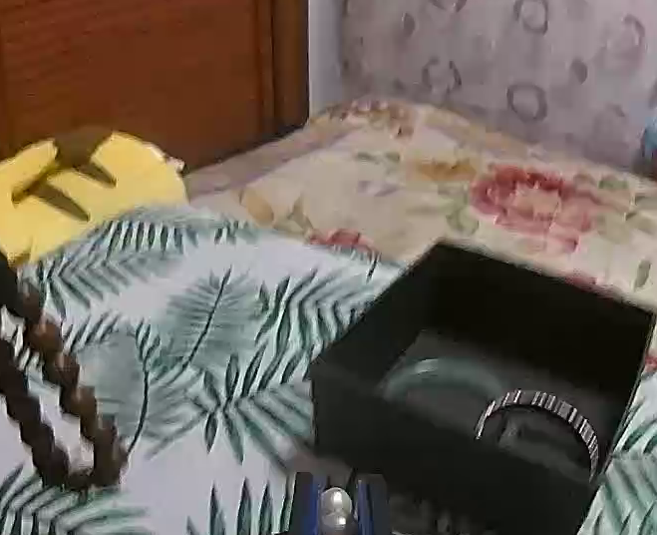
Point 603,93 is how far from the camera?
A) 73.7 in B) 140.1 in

A) 73.7 in

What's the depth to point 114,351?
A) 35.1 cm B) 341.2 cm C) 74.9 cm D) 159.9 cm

A) 35.1 cm

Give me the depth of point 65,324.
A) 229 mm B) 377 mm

B) 377 mm

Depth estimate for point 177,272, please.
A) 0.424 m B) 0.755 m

A) 0.424 m

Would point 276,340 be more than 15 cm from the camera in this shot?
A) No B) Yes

B) Yes

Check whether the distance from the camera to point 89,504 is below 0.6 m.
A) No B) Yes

B) Yes

